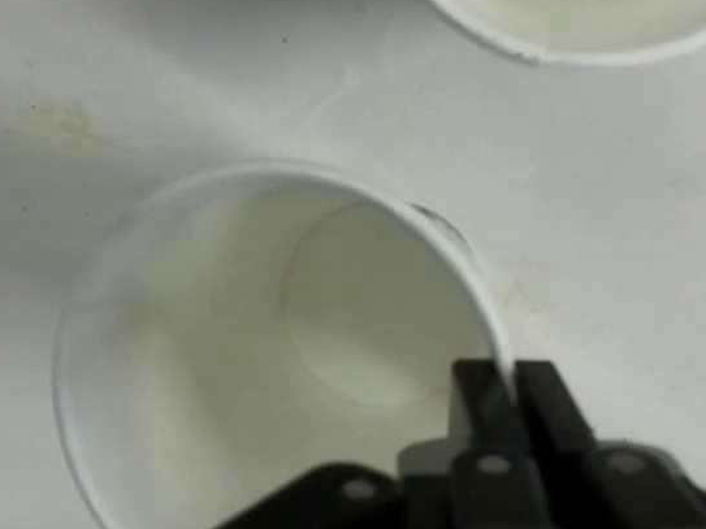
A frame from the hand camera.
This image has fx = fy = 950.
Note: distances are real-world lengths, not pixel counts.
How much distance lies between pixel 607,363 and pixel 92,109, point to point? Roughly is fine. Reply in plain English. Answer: roughly 184 mm
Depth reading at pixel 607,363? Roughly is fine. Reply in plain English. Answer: The camera is 302 mm from pixel 607,363.
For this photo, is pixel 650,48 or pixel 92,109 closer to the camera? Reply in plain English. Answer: Pixel 650,48 sits closer.
